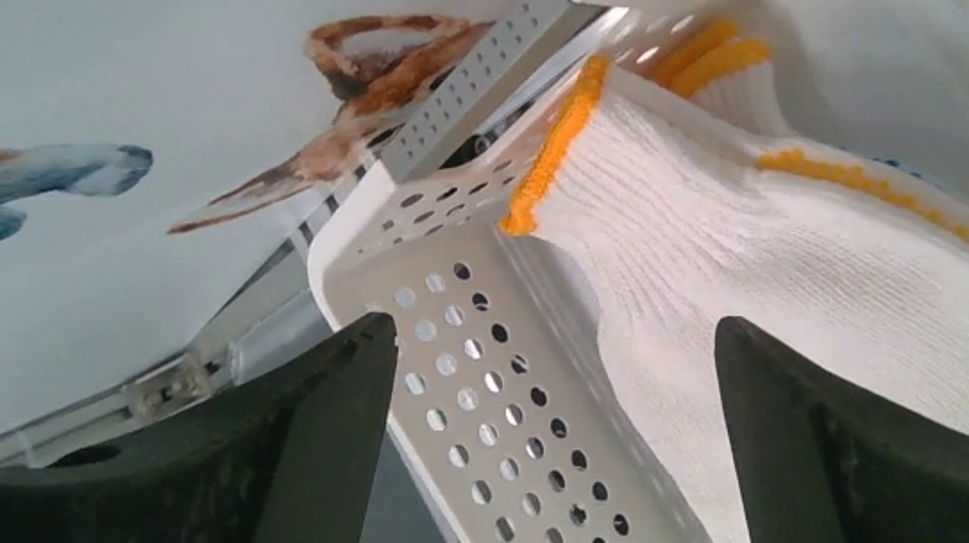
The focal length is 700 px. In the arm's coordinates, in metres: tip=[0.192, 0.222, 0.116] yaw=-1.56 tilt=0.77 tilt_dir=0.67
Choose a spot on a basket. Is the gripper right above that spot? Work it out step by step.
Basket: at (539, 472)
Spot straight below the gripper: (680, 247)
Error right in the image ≈ -0.052 m
Error up in the image ≈ -0.098 m
Image right, in the arm's axes = (cos(yaw), sin(yaw)) = (cos(-1.56), sin(-1.56)) = (0.011, -1.000)
Image up, in the arm's axes = (-sin(yaw), cos(yaw)) = (1.000, 0.011)
Move = error right * image right + error up * image up = -0.052 * (0.011, -1.000) + (-0.098) * (1.000, 0.011) = (-0.099, 0.051) m
New position = tip + move = (0.192, 0.222) + (-0.099, 0.051) = (0.093, 0.273) m
Distance to move = sqrt((-0.099)^2 + 0.051^2) = 0.111 m
Lined up (within 0.02 m)? 0.111 >= 0.02, so no
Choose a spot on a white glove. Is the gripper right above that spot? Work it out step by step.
White glove: at (769, 274)
Spot straight below the gripper: (680, 247)
Error right in the image ≈ 0.025 m
Error up in the image ≈ -0.006 m
Image right, in the arm's axes = (cos(yaw), sin(yaw)) = (cos(-1.56), sin(-1.56)) = (0.011, -1.000)
Image up, in the arm's axes = (-sin(yaw), cos(yaw)) = (1.000, 0.011)
Move = error right * image right + error up * image up = 0.025 * (0.011, -1.000) + (-0.006) * (1.000, 0.011) = (-0.006, -0.025) m
New position = tip + move = (0.192, 0.222) + (-0.006, -0.025) = (0.186, 0.197) m
Distance to move = sqrt((-0.006)^2 + (-0.025)^2) = 0.026 m
Lined up (within 0.02 m)? 0.026 >= 0.02, so no
